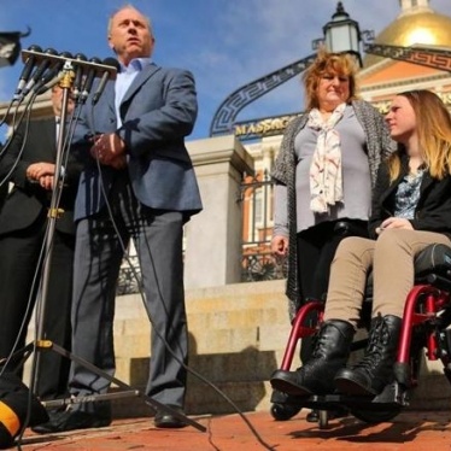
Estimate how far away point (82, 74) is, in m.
2.221
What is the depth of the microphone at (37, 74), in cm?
214.5
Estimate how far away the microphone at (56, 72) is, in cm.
218.6
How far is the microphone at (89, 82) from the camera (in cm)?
224.4
